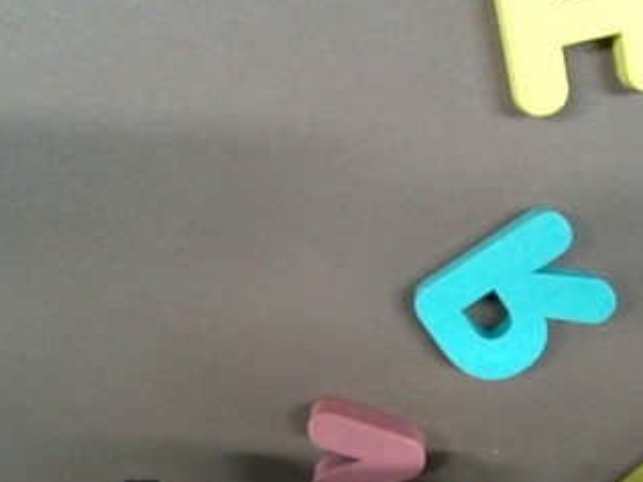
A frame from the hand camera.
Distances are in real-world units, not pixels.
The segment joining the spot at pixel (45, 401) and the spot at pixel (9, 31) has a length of 8 centimetres.
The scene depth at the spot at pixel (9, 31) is 16 centimetres.
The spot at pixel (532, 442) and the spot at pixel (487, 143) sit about 6 centimetres from each other.
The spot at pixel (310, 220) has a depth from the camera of 16 centimetres.
